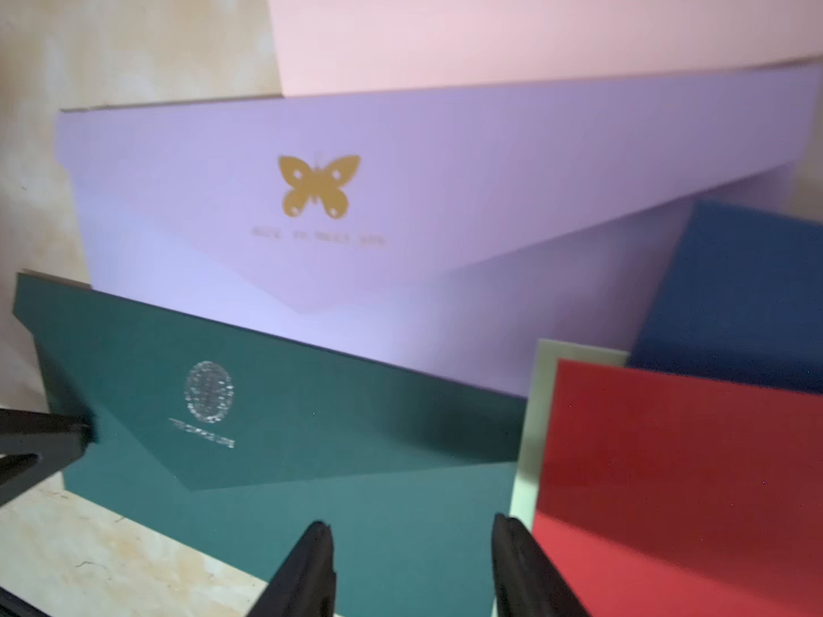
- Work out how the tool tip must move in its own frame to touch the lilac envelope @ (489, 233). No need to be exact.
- right by 2 cm, up by 6 cm and forward by 4 cm
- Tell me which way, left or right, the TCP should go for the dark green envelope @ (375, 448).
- left
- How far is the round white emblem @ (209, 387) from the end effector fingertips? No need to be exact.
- roughly 10 cm
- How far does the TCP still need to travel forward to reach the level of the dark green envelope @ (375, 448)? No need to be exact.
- roughly 4 cm
